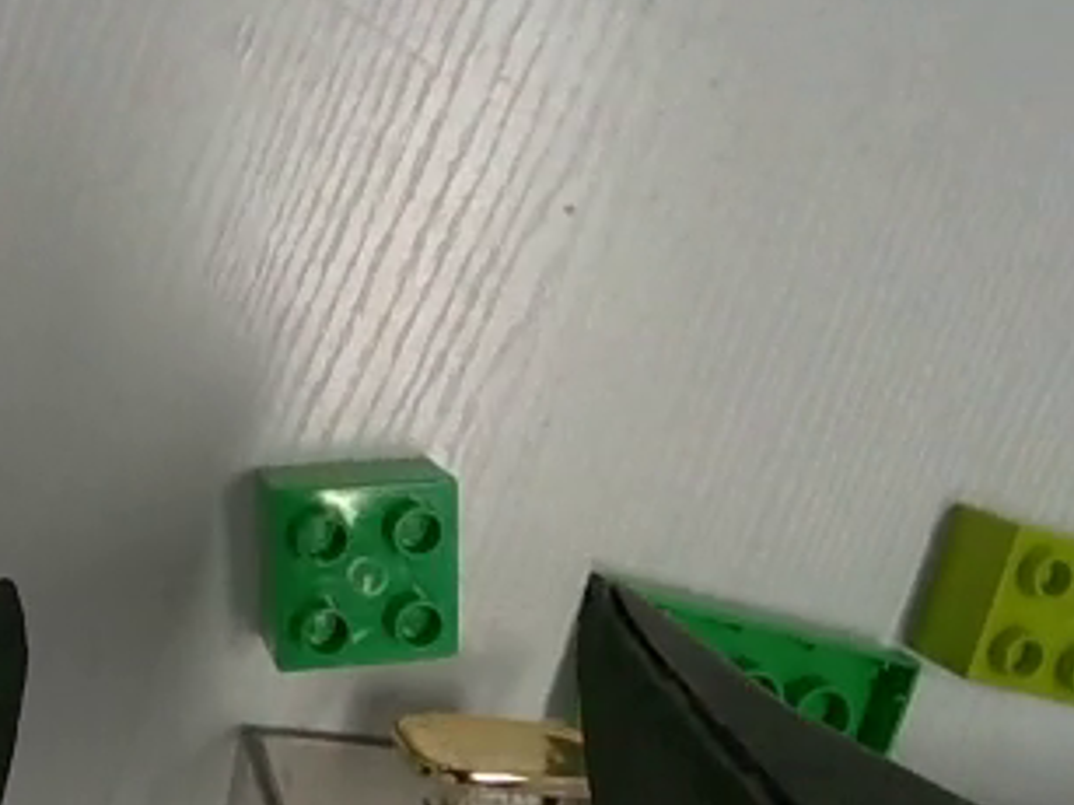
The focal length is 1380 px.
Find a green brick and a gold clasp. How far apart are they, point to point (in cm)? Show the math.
Green brick: at (362, 561), depth ≈ 22.9 cm
Gold clasp: at (488, 775), depth ≈ 21.3 cm
Difference in the image plane ≈ 3.8 cm
Depth difference = 22.9 − 21.3 = 1.6 cm
Straight-line distance = √(difference in the image plane² + depth difference²) = √(3.8² + 1.6²) = 4.1 cm
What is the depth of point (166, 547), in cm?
24.1
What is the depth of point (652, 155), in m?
0.25
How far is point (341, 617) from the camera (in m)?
0.23
